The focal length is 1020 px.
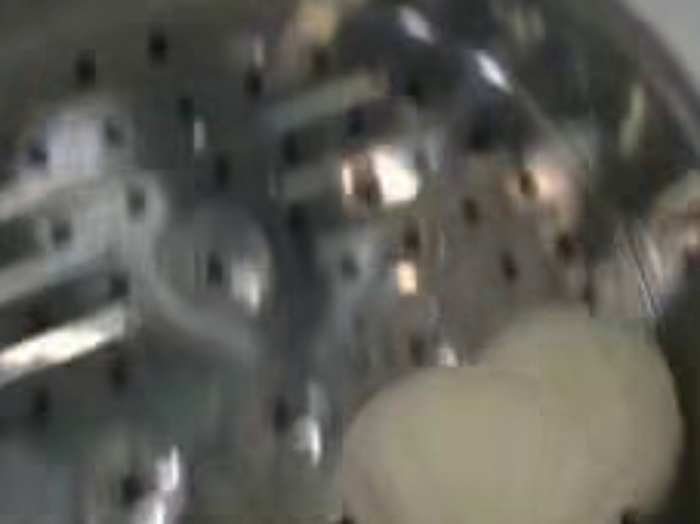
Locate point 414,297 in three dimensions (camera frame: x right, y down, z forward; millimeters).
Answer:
(23, 12, 349)

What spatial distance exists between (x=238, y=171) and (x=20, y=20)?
0.265 ft

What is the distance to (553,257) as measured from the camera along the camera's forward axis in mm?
363

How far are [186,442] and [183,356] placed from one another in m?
0.027

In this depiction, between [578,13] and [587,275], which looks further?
[587,275]

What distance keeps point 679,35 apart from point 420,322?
0.315 meters

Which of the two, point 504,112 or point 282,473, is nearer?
point 282,473

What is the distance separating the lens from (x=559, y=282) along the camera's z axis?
36.1 centimetres

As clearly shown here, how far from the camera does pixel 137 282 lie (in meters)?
0.330

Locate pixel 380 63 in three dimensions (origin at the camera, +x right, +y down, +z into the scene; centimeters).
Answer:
(1.2, -6.9, 36.1)

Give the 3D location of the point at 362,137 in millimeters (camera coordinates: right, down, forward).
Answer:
(5, -43, 358)

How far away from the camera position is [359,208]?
0.352m

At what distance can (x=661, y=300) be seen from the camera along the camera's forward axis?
0.347 metres

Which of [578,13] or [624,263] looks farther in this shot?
[624,263]

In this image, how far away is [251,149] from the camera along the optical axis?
34.8 centimetres

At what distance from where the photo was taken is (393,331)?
1.133 ft

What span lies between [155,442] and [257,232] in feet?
0.247

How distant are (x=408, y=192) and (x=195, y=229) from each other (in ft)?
0.243

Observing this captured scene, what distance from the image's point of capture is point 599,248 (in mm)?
362

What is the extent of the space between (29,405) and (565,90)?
19.9 centimetres

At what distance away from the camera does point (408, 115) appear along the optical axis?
36.2 cm
